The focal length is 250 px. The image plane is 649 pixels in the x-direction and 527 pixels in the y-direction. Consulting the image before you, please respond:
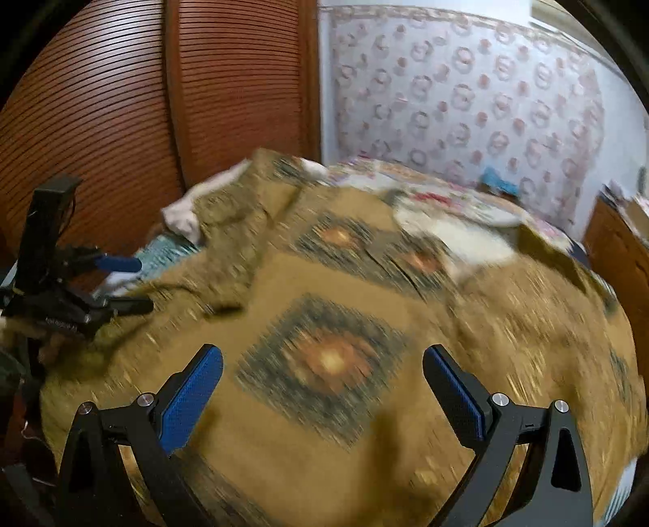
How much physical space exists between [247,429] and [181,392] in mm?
88

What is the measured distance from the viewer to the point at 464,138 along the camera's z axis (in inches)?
56.09

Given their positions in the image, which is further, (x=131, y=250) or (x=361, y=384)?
(x=131, y=250)

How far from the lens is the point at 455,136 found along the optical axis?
145.9 centimetres

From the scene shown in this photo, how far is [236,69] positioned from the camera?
2.300ft

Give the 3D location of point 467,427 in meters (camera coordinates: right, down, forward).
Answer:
(0.049, 0.051, 0.064)

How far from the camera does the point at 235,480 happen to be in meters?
0.108

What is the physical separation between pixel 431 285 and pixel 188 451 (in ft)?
0.797

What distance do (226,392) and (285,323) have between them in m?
0.075

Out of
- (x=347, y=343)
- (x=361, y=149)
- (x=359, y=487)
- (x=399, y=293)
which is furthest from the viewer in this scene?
(x=361, y=149)

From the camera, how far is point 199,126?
0.717 meters

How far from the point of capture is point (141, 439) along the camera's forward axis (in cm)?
4.4

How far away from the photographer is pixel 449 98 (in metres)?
1.304

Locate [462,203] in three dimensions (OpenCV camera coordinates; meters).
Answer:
(0.620, -0.332, 0.969)

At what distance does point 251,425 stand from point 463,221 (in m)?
0.345

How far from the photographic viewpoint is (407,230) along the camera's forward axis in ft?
0.967

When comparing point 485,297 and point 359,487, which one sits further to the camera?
point 485,297

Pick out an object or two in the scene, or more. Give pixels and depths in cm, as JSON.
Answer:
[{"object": "white cloth", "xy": [183, 215], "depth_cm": 31.2}, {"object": "mustard-brown patterned shirt", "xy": [284, 446], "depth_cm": 12.9}]
